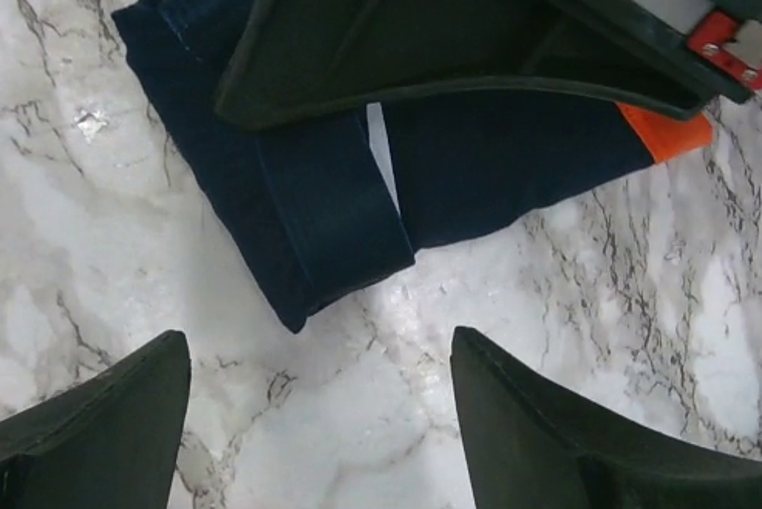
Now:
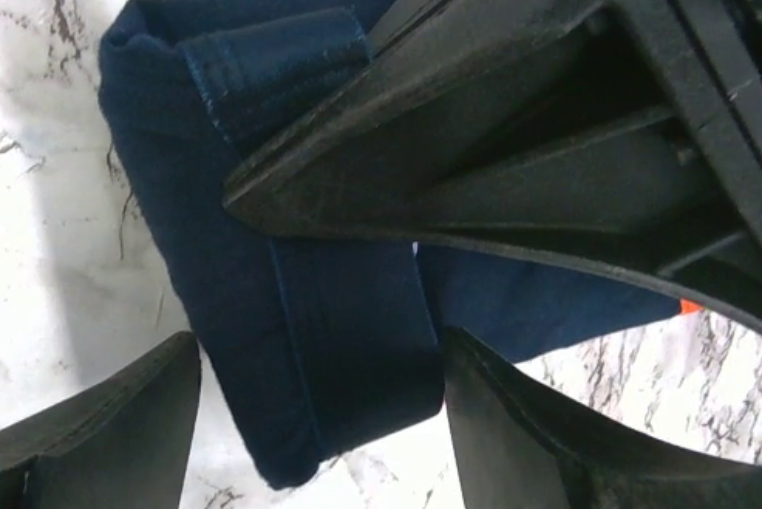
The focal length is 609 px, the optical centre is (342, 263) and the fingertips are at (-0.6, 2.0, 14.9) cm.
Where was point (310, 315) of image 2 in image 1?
[287, 184]
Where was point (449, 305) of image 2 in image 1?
[422, 180]
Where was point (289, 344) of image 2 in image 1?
[278, 213]
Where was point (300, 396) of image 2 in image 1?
[291, 251]
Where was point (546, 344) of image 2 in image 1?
[524, 203]
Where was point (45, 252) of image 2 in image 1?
[118, 187]
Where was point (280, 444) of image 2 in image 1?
[289, 296]
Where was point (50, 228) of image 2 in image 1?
[118, 169]
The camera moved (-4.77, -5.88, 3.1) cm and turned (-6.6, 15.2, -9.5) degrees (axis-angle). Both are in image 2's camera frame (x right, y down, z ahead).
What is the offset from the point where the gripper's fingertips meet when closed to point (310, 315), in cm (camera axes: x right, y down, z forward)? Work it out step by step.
In image 1: (287, 184)
Lens distortion: small
Without the rotation = (287, 184) rotated by (6.6, -15.2, 9.5) degrees = (135, 81)
Shift in y = 81 − 315 = -234 px
Pixels from centre = 81 − 263 = -182 px
Depth = (focal length × move down − pixels from centre × move ahead) / shift = (609 × (-5.88) − (-182) × 3.1) / (-234) = (-3580.92 − (-564.2)) / (-234) = -3016.72 / (-234) = 12.9 cm
Right of the camera = (x − centre x) × depth / focal length = (310 − 342) × 12.9 / 609 = -0.7 cm
Down from the camera = (y − centre y) × depth / focal length = (315 − 263) × 12.9 / 609 = 1.1 cm
From the fingertips = (right, down, depth) − fingertips = (-0.7, 1.1, 12.9) − (-0.6, 2.0, 14.9) = (-0.1, -0.9, -2.0) cm
If I closed now, would that point be between the fingertips? no
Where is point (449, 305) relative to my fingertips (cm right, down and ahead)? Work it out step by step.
In image 1: (422, 180)
Lens distortion: small
Without the rotation = (422, 180) rotated by (6.6, -15.2, 9.5) degrees = (279, 109)
Shift in y = 109 − 305 = -196 px
Pixels from centre = 109 − 263 = -154 px
Depth = (focal length × move down − pixels from centre × move ahead) / shift = (609 × (-5.88) − (-154) × 3.1) / (-196) = (-3580.92 − (-477.4)) / (-196) = -3103.52 / (-196) = 15.8 cm
Right of the camera = (x − centre x) × depth / focal length = (449 − 342) × 15.8 / 609 = 2.8 cm
Down from the camera = (y − centre y) × depth / focal length = (305 − 263) × 15.8 / 609 = 1.1 cm
From the fingertips = (right, down, depth) − fingertips = (2.8, 1.1, 15.8) − (-0.6, 2.0, 14.9) = (3.4, -0.9, 0.9) cm
If I closed now, would that point be between the fingertips? maybe
